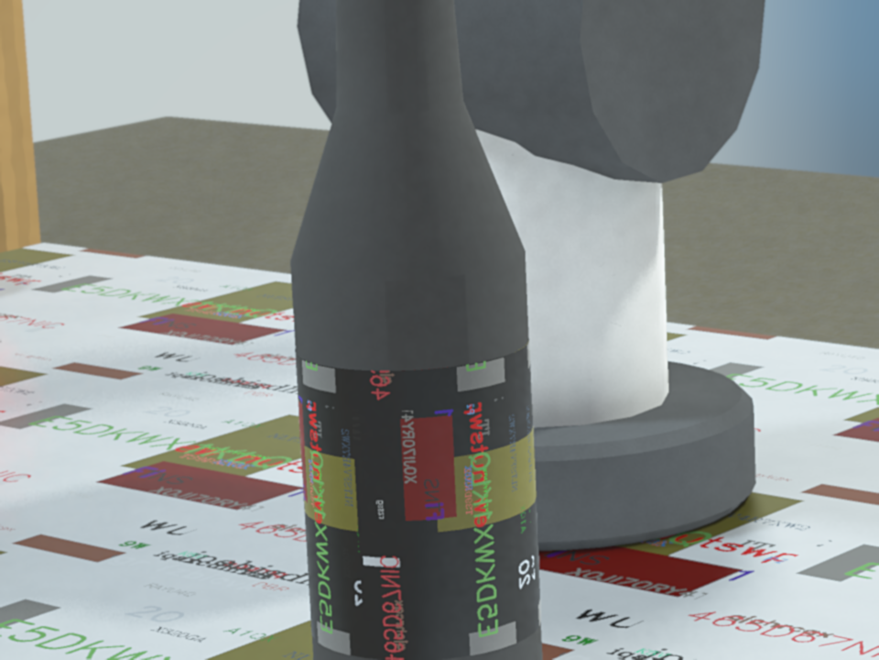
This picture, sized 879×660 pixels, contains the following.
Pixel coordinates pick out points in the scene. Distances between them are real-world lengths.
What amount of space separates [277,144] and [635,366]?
6121 millimetres

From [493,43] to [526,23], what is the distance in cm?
1.5

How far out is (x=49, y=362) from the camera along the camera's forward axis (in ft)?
4.408

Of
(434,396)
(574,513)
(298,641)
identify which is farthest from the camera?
(574,513)

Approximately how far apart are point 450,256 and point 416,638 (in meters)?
0.098

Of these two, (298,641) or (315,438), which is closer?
(315,438)

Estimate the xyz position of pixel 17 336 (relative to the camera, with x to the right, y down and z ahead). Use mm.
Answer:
(-186, 3, 1398)

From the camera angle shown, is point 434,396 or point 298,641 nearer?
point 434,396

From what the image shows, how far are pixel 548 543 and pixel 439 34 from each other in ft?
0.932

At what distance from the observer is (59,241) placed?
607.5 cm

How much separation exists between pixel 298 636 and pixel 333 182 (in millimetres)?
210

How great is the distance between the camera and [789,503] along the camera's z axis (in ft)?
3.516

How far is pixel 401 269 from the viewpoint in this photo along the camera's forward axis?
77.6 cm

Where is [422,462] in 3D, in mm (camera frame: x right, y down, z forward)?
(-4, 33, 786)

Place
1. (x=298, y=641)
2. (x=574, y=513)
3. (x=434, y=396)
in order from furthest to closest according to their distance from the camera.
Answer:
1. (x=574, y=513)
2. (x=298, y=641)
3. (x=434, y=396)

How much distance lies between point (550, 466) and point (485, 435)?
0.761ft

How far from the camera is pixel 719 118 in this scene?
1050 millimetres

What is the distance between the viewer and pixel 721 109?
105.1cm

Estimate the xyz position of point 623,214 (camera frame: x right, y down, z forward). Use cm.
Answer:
(6.0, -3.8, 104.2)

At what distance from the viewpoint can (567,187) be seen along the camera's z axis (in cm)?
103.2

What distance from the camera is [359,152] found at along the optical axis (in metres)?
0.783

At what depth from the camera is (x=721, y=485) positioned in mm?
1049

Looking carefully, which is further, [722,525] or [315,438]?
[722,525]
